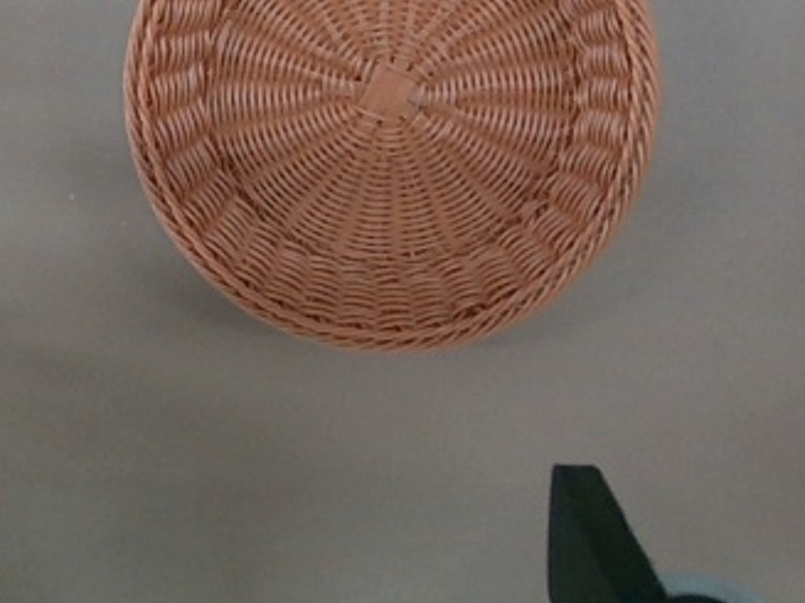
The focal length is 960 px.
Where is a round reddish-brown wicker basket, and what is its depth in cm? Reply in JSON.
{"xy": [395, 75], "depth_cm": 56.5}
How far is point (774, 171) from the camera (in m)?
0.58
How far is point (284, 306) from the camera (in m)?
0.56
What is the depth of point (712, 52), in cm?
56.9
